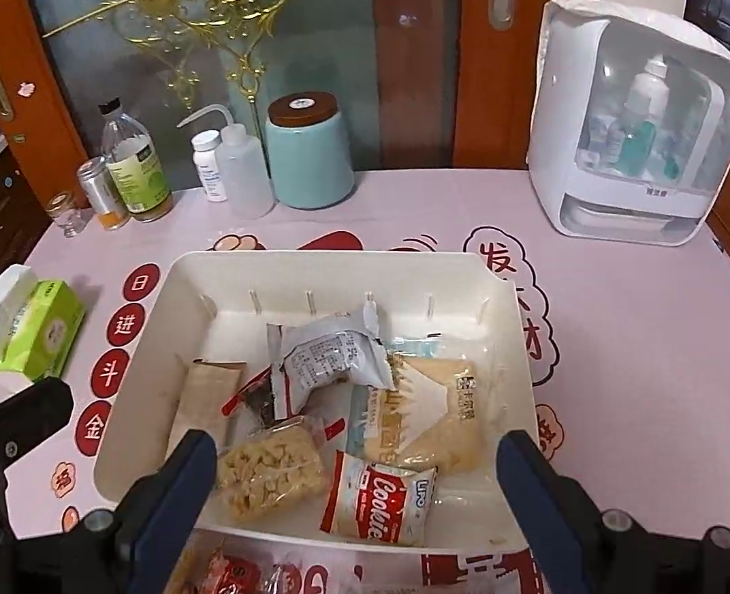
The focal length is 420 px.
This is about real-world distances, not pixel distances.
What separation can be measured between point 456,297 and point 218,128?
45.0cm

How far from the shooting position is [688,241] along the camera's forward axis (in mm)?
499

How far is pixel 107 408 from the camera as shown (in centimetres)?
37.2

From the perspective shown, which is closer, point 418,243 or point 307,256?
point 307,256

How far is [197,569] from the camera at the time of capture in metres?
0.264

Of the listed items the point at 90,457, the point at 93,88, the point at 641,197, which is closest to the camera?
the point at 90,457

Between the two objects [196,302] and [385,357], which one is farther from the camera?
[196,302]

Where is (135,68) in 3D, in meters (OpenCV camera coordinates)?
(-0.343, -0.352, 0.491)

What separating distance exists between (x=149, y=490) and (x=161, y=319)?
0.304 metres

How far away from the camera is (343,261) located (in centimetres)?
37.5

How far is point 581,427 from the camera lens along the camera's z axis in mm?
339

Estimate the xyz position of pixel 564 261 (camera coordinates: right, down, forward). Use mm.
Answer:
(248, -46, 474)

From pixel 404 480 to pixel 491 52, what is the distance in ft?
1.760

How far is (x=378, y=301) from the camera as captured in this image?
0.412 meters

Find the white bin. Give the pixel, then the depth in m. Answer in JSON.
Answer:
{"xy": [151, 391], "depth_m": 0.325}

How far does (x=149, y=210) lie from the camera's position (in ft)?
1.823

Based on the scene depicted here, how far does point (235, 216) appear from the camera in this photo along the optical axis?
1.835 feet

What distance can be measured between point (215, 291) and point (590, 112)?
0.443 metres
